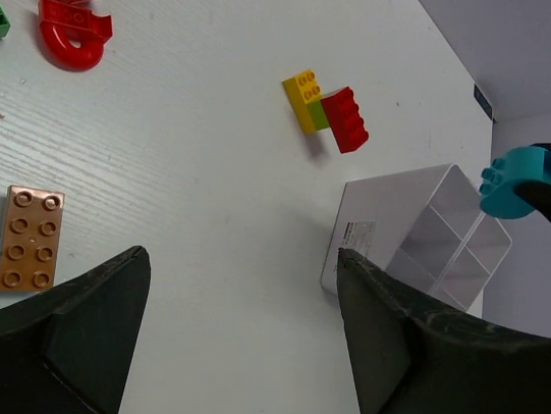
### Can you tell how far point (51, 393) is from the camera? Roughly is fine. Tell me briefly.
It's about 77 mm away.

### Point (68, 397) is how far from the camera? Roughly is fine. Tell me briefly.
Approximately 84 mm.

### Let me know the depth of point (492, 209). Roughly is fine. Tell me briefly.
335 mm, roughly.

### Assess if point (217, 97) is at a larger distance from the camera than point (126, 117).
yes

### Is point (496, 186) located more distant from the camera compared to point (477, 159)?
no

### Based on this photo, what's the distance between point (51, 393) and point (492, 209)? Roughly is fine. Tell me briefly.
I get 343 mm.

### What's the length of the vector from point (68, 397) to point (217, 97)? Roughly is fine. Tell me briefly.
Roughly 331 mm in a straight line.

